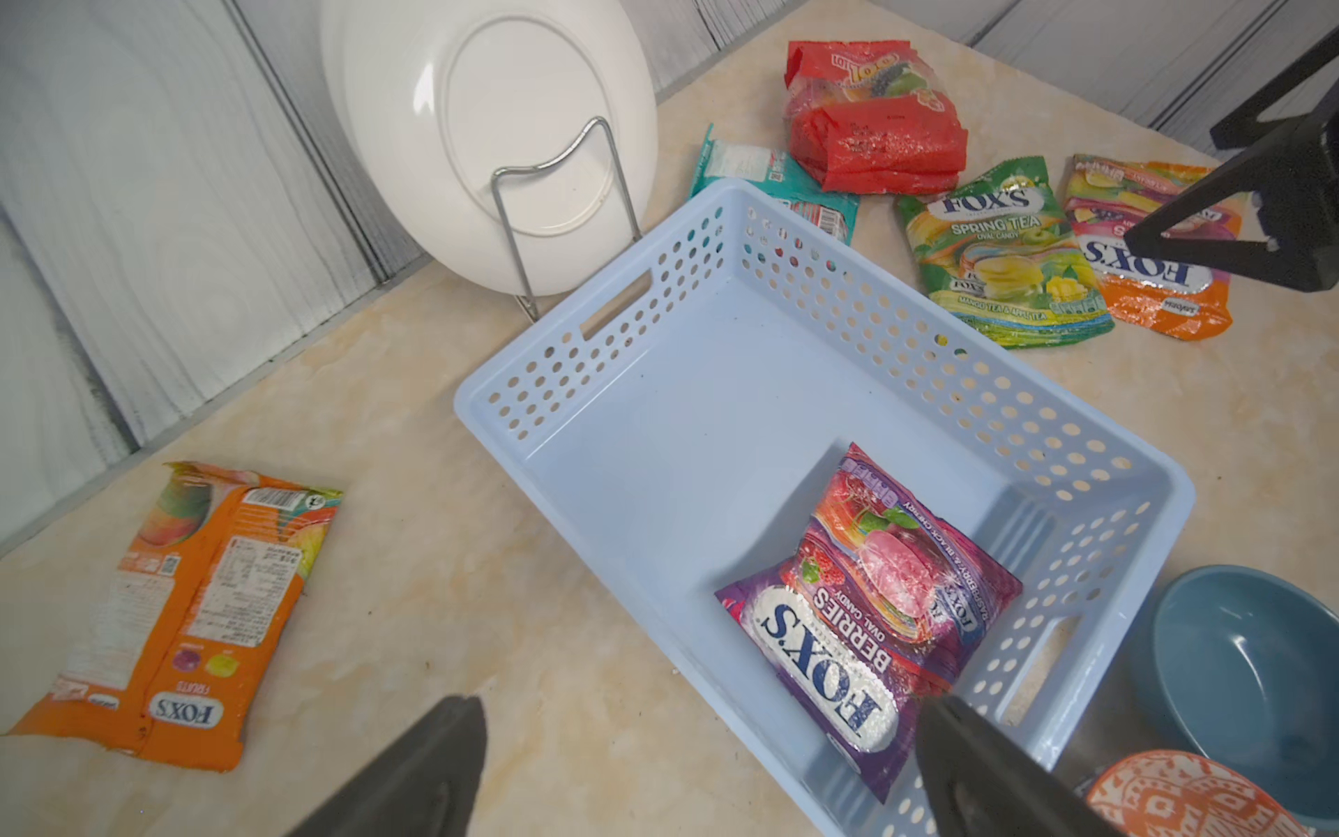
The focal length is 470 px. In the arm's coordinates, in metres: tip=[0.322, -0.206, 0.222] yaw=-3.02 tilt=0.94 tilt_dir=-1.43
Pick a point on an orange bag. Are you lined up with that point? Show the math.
Orange bag: pixel (150, 692)
Spot straight below the gripper: (696, 699)
Error right in the picture ≈ -0.320 m
Error up in the picture ≈ 0.005 m
Picture right, in the arm's axes = (cos(yaw), sin(yaw)) = (cos(-3.02), sin(-3.02)) = (-0.993, -0.121)
Picture up, in the arm's axes = (-sin(yaw), cos(yaw)) = (0.121, -0.993)
Move = error right × picture right + error up × picture up = -0.320 × (-0.993, -0.121) + 0.005 × (0.121, -0.993) = (0.318, 0.034) m
Goal = tip + move = (0.322, -0.206) + (0.318, 0.034) = (0.640, -0.172) m
Distance to move = √(0.318² + 0.034²) = 0.320 m
Lined up (within 0.02 m)? 0.320 ≥ 0.02, so no
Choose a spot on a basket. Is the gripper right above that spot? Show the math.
Basket: pixel (671, 411)
Spot straight below the gripper: (696, 699)
Error right in the picture ≈ -0.015 m
Error up in the picture ≈ 0.178 m
Picture right, in the arm's axes = (cos(yaw), sin(yaw)) = (cos(-3.02), sin(-3.02)) = (-0.993, -0.121)
Picture up, in the arm's axes = (-sin(yaw), cos(yaw)) = (0.121, -0.993)
Move = error right × picture right + error up × picture up = -0.015 × (-0.993, -0.121) + 0.178 × (0.121, -0.993) = (0.036, -0.175) m
Goal = tip + move = (0.322, -0.206) + (0.036, -0.175) = (0.358, -0.381) m
Distance to move = √(0.036² + (-0.175)²) = 0.179 m
Lined up (within 0.02 m)? 0.179 ≥ 0.02, so no
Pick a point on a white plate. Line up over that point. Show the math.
White plate: pixel (476, 82)
Spot straight below the gripper: (696, 699)
Error right in the picture ≈ -0.117 m
Error up in the picture ≈ 0.291 m
Picture right, in the arm's axes = (cos(yaw), sin(yaw)) = (cos(-3.02), sin(-3.02)) = (-0.993, -0.121)
Picture up, in the arm's axes = (-sin(yaw), cos(yaw)) = (0.121, -0.993)
Move = error right × picture right + error up × picture up = -0.117 × (-0.993, -0.121) + 0.291 × (0.121, -0.993) = (0.151, -0.275) m
Goal = tip + move = (0.322, -0.206) + (0.151, -0.275) = (0.473, -0.481) m
Distance to move = √(0.151² + (-0.275)²) = 0.314 m
Lined up before the move (within 0.02 m)? 0.314 ≥ 0.02, so no
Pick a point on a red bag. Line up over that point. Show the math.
Red bag: pixel (876, 129)
Spot straight below the gripper: (696, 699)
Error right in the picture ≈ 0.158 m
Error up in the picture ≈ 0.395 m
Picture right, in the arm's axes = (cos(yaw), sin(yaw)) = (cos(-3.02), sin(-3.02)) = (-0.993, -0.121)
Picture up, in the arm's axes = (-sin(yaw), cos(yaw)) = (0.121, -0.993)
Move = error right × picture right + error up × picture up = 0.158 × (-0.993, -0.121) + 0.395 × (0.121, -0.993) = (-0.109, -0.411) m
Goal = tip + move = (0.322, -0.206) + (-0.109, -0.411) = (0.213, -0.617) m
Distance to move = √((-0.109)² + (-0.411)²) = 0.425 m
Lined up before the move (within 0.02 m)? 0.425 ≥ 0.02, so no
